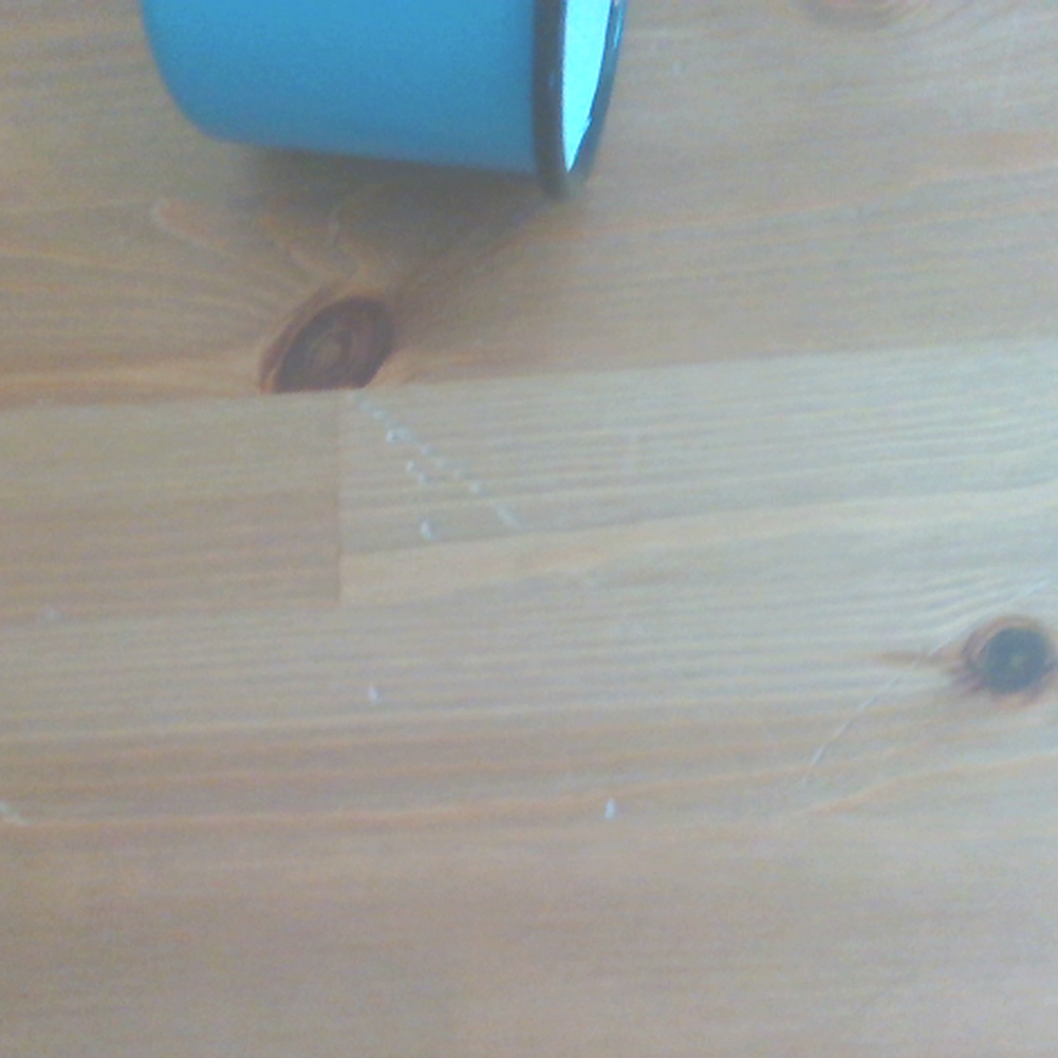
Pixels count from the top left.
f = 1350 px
### Can you estimate how long the dark wood knot is? No need to be exact.
3 centimeters

### In the real world, how wide is the dark wood knot? No need to be exact.
2 centimeters

